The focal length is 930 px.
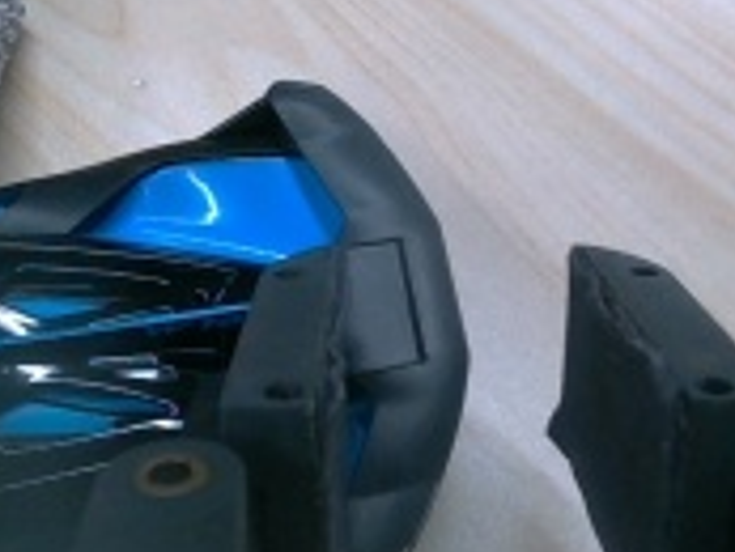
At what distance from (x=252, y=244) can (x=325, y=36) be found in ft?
0.26

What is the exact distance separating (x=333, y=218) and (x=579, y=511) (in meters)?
0.06

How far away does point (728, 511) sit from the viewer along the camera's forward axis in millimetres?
76

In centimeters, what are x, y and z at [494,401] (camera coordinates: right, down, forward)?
(1.9, 1.9, 13.7)

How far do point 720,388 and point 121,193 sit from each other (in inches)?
2.89

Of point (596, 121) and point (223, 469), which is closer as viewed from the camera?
point (223, 469)

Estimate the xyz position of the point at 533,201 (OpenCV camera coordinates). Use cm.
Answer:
(2.8, -1.3, 15.5)

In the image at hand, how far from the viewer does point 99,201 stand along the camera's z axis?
0.369 ft

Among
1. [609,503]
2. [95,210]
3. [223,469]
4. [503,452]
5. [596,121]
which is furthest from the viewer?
[596,121]

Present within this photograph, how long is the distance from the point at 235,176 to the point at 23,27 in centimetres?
9.1

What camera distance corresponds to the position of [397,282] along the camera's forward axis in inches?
4.02

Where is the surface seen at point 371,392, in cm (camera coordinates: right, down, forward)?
(0.0, 1.2, 9.5)

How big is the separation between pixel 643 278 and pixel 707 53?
0.311 feet

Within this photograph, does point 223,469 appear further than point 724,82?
No

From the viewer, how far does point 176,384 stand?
94 millimetres

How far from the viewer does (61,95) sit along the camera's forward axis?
6.81 inches

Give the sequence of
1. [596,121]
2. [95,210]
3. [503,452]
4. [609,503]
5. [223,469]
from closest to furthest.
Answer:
[223,469]
[609,503]
[95,210]
[503,452]
[596,121]

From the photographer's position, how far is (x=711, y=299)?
0.474 ft

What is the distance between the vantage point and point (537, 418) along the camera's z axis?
13.6 centimetres

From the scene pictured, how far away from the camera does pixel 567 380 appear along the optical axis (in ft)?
0.34

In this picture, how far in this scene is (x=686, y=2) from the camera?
0.18m

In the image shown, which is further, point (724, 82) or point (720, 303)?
point (724, 82)
